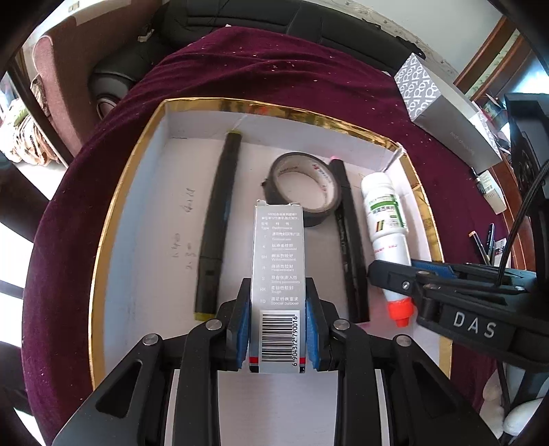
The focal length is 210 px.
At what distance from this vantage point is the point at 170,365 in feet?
0.202

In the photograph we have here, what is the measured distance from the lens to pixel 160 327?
0.102 m

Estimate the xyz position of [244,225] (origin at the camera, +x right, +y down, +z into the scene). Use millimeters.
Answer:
(-21, -4, 141)

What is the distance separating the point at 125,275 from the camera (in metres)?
0.099

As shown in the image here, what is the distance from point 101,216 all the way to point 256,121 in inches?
5.55

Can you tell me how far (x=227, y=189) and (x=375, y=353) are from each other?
126 millimetres

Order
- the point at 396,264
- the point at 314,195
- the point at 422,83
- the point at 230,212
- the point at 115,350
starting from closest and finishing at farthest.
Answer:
the point at 115,350 → the point at 396,264 → the point at 230,212 → the point at 314,195 → the point at 422,83

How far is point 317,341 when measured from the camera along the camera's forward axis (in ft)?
0.235

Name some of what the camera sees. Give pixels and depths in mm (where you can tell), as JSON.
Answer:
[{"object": "tray", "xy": [113, 219], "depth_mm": 86}, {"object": "round counter", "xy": [308, 69], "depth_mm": 266}, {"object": "black leather sofa", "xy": [240, 17]}, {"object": "silver box", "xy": [279, 274], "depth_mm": 101}]

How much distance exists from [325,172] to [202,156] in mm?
99

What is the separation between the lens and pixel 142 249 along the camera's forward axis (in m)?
0.116

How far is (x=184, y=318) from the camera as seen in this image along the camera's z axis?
109 mm

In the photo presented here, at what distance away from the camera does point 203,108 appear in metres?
0.136

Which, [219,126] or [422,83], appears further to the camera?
[422,83]

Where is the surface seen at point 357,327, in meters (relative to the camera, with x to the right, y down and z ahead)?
(0.033, 0.038, 0.073)

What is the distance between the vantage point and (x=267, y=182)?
0.474ft

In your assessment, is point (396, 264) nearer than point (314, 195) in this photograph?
Yes

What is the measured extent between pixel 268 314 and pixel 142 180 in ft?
0.374
